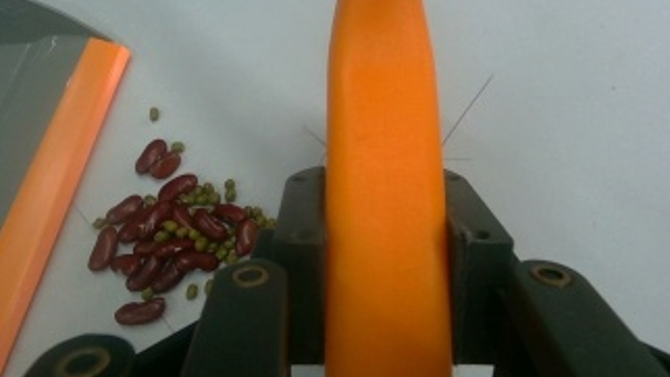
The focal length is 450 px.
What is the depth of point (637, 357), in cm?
5.4
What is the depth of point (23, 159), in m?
0.181
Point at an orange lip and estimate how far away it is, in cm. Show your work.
Position in the image: (26, 232)
Edges: (0, 229), (51, 252)
Size in pixels = sqrt((51 - 0)^2 + (252 - 229)^2) = 56 px
Physical size ≈ 2.0 cm
Depth = focal length * physical size / size in pixels = 450 * 2.0 / 56 = 16.1 cm
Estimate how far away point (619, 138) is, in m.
0.191
